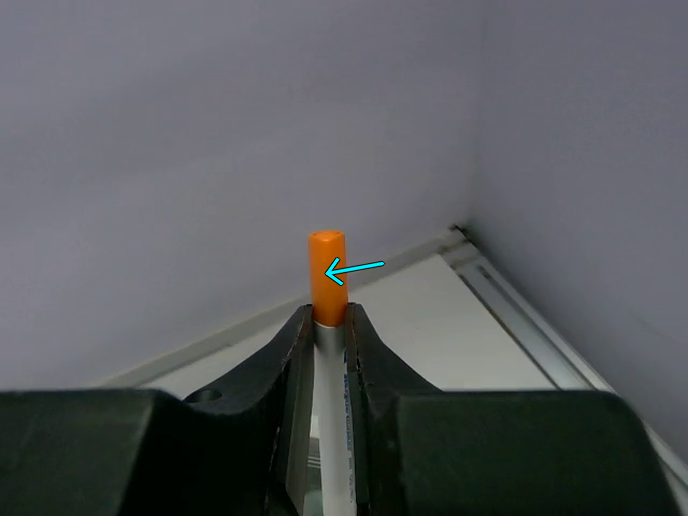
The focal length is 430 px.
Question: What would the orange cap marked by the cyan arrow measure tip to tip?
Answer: My estimate is 3.2 centimeters.

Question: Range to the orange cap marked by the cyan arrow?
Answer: 13.5 centimeters.

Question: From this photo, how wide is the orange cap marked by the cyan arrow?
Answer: About 1.2 centimeters.

